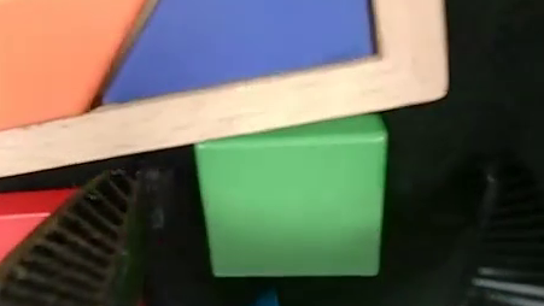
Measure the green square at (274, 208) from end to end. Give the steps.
Physical size: about 3.7 cm
Edges: (205, 218), (382, 193)
Size in pixels = sqrt((382 - 205)^2 + (218 - 193)^2) = 179 px
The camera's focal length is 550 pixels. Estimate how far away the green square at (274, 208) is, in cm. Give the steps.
Distance = focal length * physical size / size in pixels = 550 * 3.7 / 179 = 11.4 cm
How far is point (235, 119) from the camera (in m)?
0.108
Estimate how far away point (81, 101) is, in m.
0.106
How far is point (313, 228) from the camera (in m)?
0.117
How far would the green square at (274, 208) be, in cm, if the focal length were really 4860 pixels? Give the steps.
Distance = focal length * physical size / size in pixels = 4860 * 3.7 / 179 = 100.5 cm
